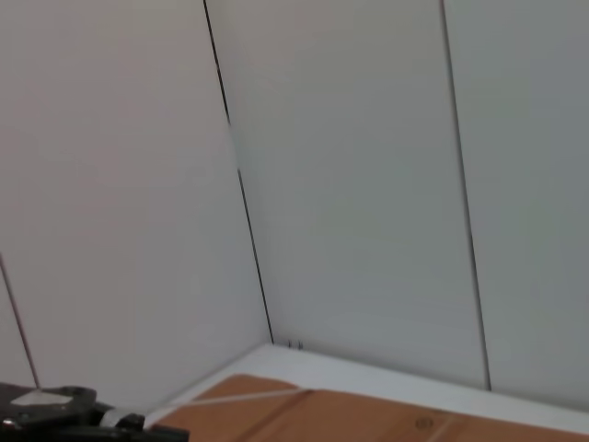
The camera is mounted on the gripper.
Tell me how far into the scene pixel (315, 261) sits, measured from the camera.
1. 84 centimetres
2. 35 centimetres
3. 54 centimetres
1
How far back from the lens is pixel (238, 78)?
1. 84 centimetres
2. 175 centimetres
1
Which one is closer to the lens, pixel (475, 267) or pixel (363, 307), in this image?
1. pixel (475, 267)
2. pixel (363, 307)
1
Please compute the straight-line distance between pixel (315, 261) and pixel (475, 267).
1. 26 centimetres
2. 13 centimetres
1
